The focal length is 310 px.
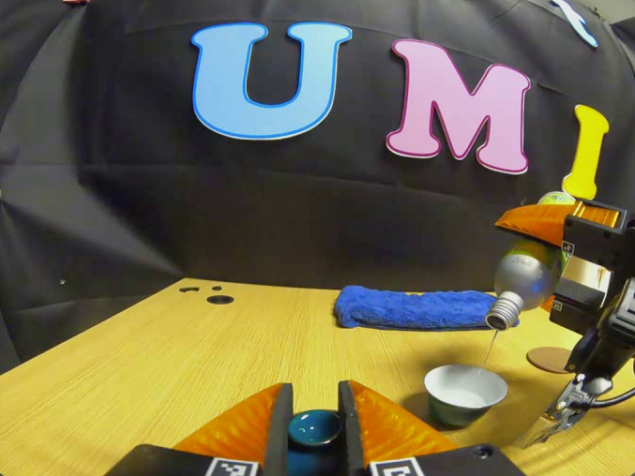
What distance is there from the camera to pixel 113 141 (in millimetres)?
540

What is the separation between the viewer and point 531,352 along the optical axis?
34.1 centimetres

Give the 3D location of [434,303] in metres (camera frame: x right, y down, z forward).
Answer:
(0.231, 0.145, 0.556)

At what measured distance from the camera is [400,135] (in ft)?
1.971

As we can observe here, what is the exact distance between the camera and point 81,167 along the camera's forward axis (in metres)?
0.542

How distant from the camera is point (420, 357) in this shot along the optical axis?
366mm

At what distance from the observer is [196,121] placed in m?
0.555

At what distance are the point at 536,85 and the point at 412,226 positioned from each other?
60.8 cm

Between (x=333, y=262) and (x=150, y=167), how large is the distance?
480 millimetres

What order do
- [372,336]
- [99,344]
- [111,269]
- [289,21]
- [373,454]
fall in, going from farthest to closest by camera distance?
1. [111,269]
2. [289,21]
3. [372,336]
4. [99,344]
5. [373,454]

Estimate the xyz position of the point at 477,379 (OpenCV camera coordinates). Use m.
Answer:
(0.157, 0.155, 0.236)

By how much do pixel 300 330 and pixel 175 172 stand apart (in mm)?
449

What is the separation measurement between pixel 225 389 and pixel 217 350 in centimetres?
9.8

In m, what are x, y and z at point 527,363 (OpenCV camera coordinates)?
(0.294, 0.196, 0.314)

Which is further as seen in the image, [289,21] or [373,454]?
[289,21]

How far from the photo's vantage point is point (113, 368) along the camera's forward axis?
0.249 m

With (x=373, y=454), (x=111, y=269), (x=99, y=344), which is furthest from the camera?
(x=111, y=269)

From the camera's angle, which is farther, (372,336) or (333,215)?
(333,215)

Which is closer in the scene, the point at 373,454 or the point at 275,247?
the point at 373,454

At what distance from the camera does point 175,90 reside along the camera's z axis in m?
0.523

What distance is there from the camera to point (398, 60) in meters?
0.552

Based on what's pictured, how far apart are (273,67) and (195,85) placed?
167 millimetres

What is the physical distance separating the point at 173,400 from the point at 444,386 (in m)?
0.257
